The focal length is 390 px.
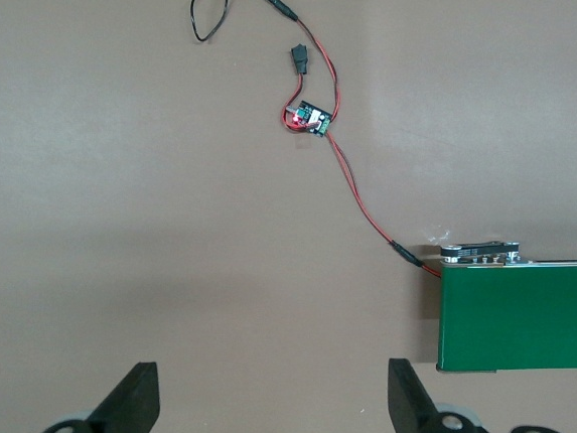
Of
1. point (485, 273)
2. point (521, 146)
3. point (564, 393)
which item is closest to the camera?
point (485, 273)

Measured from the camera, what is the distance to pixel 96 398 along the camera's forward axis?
616 mm

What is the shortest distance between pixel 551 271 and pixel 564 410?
0.905 ft

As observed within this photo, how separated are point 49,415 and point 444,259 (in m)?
0.652

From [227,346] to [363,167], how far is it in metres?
0.344

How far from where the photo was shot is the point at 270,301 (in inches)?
23.51

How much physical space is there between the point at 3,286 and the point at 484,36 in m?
0.800

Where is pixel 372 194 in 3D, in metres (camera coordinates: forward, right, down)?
(0.577, 0.124, -0.032)

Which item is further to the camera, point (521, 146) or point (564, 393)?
point (564, 393)

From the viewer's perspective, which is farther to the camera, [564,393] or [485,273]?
[564,393]

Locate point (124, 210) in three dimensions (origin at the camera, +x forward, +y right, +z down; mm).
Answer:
(583, -242, -8)

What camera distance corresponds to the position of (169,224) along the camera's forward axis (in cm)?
58.5

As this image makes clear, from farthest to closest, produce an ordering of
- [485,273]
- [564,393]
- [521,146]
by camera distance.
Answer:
[564,393] → [521,146] → [485,273]

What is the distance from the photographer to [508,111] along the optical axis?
56.1 cm

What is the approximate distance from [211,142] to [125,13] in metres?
0.212

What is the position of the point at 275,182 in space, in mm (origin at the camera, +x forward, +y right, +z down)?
(577, -19, -49)

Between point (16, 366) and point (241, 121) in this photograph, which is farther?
point (16, 366)

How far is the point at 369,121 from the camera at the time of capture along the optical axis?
1.855ft

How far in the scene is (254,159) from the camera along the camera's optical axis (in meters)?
0.573

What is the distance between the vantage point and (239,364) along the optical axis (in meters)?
0.609

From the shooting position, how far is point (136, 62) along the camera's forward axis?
1.831 feet

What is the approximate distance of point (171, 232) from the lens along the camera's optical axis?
1.923ft

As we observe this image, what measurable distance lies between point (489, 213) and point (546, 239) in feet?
0.324
